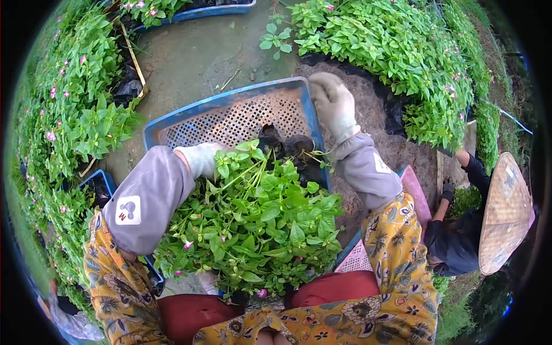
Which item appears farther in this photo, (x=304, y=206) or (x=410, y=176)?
(x=410, y=176)

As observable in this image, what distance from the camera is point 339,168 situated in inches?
13.30

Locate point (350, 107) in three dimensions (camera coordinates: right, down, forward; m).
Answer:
(0.140, -0.111, 0.288)

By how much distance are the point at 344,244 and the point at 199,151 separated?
529mm

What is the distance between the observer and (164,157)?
0.220 meters

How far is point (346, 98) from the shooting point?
0.915 ft

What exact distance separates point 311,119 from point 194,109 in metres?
0.270

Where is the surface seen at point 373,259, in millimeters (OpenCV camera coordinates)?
(146, 135, 205)

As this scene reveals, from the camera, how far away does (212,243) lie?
24.8 centimetres

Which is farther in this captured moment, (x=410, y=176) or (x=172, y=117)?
(x=410, y=176)

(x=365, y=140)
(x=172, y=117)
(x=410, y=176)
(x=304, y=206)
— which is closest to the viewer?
(x=304, y=206)

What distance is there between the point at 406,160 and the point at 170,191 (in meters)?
0.710

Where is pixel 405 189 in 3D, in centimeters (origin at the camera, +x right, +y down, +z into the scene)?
(49.9, 7.9, 53.0)

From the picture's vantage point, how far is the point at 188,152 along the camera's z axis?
25.4cm

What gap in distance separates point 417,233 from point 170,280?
0.765m

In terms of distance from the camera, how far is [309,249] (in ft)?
0.931

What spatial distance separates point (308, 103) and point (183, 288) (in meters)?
0.740

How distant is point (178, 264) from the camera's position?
22.8cm

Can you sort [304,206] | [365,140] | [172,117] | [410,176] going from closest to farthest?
[304,206] → [365,140] → [172,117] → [410,176]

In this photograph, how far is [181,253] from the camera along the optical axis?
0.770 ft

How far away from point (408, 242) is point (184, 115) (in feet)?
1.707

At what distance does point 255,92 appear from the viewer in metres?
0.369
